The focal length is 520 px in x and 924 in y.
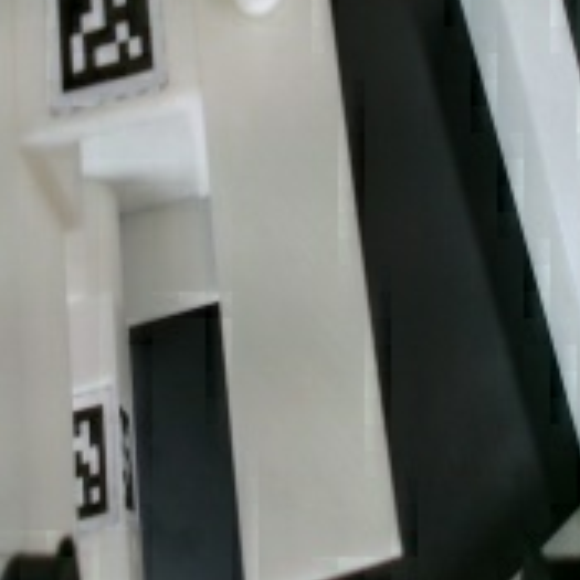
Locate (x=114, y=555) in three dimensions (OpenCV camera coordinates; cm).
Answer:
(-5.7, 4.9, 16.8)

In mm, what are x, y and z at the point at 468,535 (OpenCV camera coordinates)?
(83, 65, 248)

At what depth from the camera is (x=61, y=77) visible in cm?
11.5

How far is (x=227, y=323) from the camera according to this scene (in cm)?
10.8

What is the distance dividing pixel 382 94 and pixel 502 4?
4.8 cm

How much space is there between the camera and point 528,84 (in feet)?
0.653

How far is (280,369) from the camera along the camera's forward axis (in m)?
0.106

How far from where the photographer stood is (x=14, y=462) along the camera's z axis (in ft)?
0.340

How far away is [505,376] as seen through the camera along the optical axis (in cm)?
24.3

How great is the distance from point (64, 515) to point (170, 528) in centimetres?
11.4

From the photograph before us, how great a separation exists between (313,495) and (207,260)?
122 millimetres

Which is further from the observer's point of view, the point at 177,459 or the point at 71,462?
the point at 177,459

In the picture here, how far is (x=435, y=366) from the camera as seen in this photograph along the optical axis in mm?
238

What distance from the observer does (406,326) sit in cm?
23.4

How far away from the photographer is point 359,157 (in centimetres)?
22.3

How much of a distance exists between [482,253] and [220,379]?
11.9 centimetres

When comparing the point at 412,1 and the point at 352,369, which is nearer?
the point at 352,369

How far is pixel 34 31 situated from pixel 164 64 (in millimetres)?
29

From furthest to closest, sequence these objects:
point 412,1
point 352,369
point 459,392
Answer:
point 459,392 → point 412,1 → point 352,369

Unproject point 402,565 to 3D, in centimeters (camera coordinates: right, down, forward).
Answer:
(5.2, 7.2, 24.6)

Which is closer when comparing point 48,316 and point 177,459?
point 48,316

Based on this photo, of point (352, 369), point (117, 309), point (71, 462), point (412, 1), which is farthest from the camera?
point (412, 1)

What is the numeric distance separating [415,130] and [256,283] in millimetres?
136
